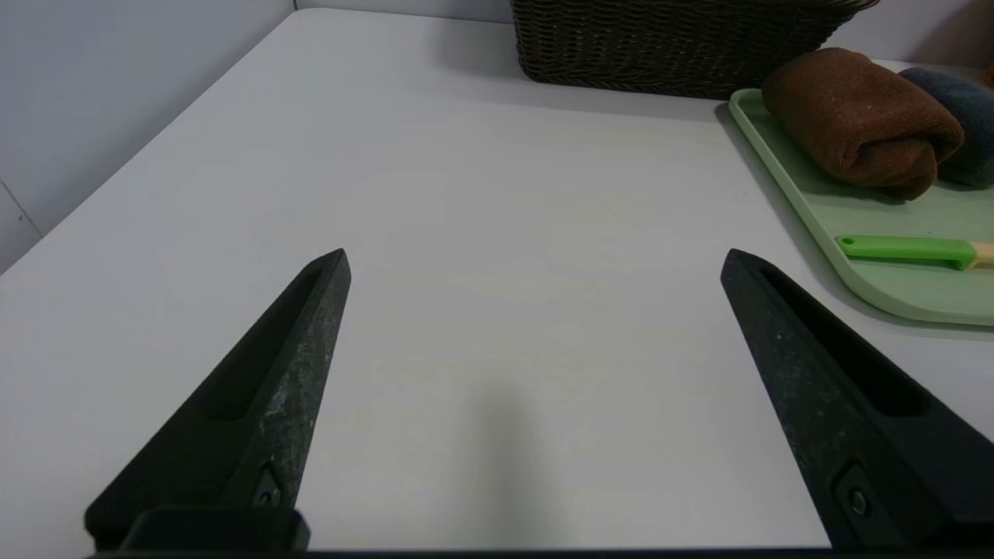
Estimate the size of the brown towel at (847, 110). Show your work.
Physical size: about 13.7 cm
Edges: (787, 63), (935, 178)
Size in the image = sqrt((935 - 787)^2 + (178 - 63)^2) = 187 px
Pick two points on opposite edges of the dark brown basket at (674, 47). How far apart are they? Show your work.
Physical size: about 23.6 cm
Edges: (518, 49), (813, 49)
Size in the image = 813 - 518 = 295 px
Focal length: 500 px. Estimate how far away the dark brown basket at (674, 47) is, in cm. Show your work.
Distance from the camera = focal length * physical size / size in the image = 500 * 23.6 / 295 = 40.0 cm
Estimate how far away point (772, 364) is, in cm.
9.9
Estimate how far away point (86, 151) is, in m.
0.306
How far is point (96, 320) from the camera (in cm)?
22.9
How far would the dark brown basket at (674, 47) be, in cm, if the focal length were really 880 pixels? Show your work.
Distance from the camera = focal length * physical size / size in the image = 880 * 23.6 / 295 = 70.4 cm
